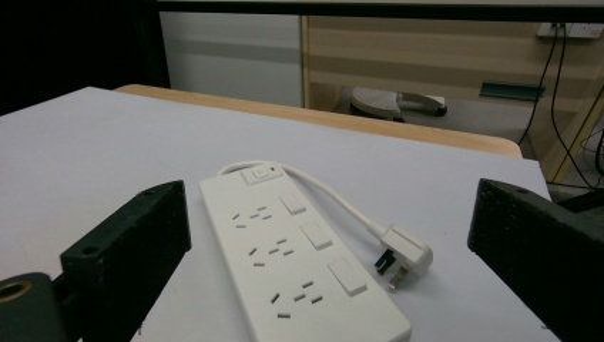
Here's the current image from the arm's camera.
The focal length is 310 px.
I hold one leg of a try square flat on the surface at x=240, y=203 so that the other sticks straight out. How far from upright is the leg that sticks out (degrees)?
1°
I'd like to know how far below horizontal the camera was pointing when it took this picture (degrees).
33°
